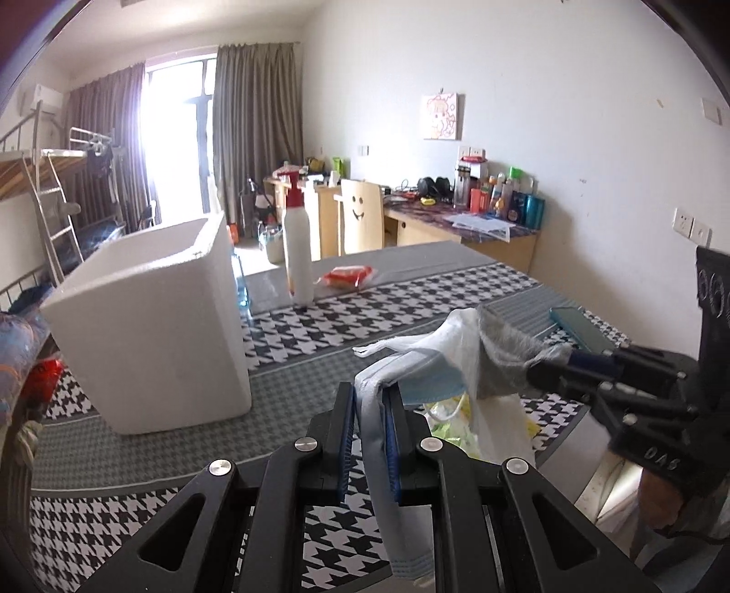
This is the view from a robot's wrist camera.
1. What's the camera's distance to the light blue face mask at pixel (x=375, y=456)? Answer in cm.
Close to 10.2 cm.
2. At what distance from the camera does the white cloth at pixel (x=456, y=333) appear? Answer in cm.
Maybe 12.6 cm.
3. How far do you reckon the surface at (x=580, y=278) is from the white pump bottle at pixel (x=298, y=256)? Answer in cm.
About 116.3 cm apart.
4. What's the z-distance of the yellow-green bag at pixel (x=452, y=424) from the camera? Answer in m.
0.205 m, roughly.
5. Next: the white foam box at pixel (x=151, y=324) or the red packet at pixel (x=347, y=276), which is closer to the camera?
The white foam box is nearer the lens.
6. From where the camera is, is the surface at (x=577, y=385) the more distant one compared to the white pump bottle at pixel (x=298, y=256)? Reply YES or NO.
NO
